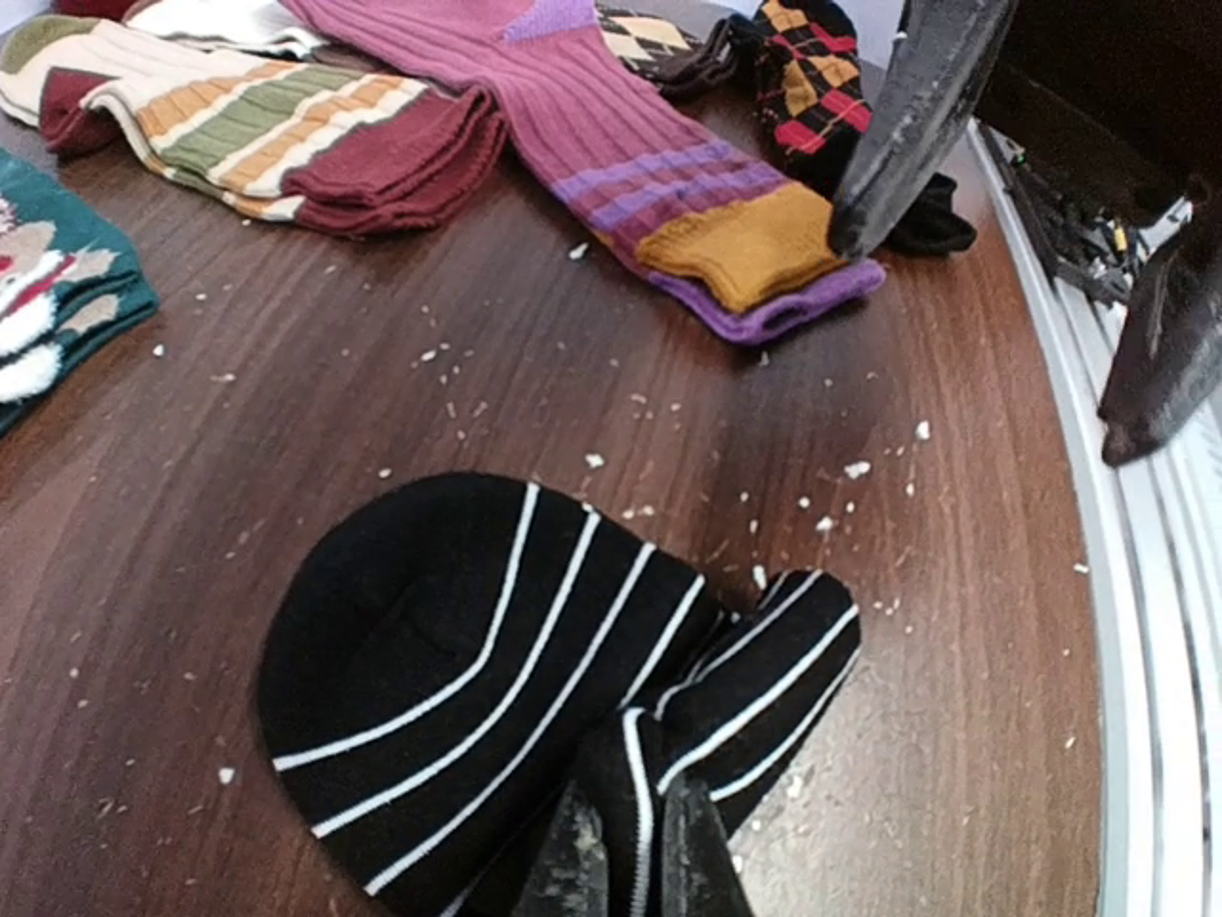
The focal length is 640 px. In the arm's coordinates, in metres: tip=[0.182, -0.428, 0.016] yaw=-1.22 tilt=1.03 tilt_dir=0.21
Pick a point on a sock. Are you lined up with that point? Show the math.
Sock: pixel (472, 631)
Where the gripper would land, going straight down: (614, 810)
Gap right in the image ≈ -0.028 m
Gap up in the image ≈ 0.031 m
Image right, in the arm's axes = (cos(yaw), sin(yaw)) = (cos(-1.22), sin(-1.22)) = (0.344, -0.939)
Image up, in the arm's axes = (-sin(yaw), cos(yaw)) = (0.939, 0.344)
Move = gap right · image right + gap up · image up = -0.028 · (0.344, -0.939) + 0.031 · (0.939, 0.344) = (0.019, 0.037) m
Goal = tip + move = (0.182, -0.428) + (0.019, 0.037) = (0.201, -0.391) m
Distance to move = √(0.019² + 0.037²) = 0.042 m
Lined up (within 0.02 m)? 0.042 ≥ 0.02, so no
